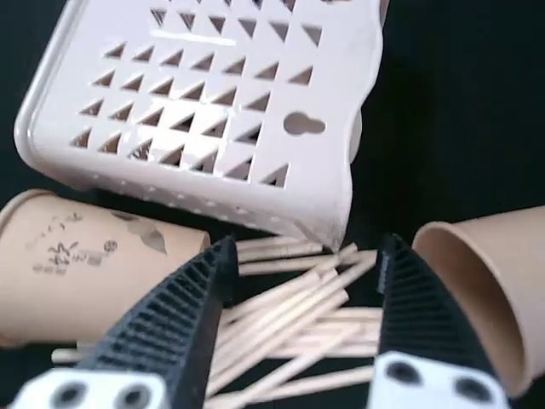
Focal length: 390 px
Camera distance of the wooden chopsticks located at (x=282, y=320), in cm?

20.6 cm

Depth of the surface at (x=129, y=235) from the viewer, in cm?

17.6 cm

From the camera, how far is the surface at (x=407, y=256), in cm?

11.8 cm

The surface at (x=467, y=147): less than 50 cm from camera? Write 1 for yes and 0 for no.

1

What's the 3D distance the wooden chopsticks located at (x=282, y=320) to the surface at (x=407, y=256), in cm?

10.5 cm

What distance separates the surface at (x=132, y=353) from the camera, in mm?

85 mm

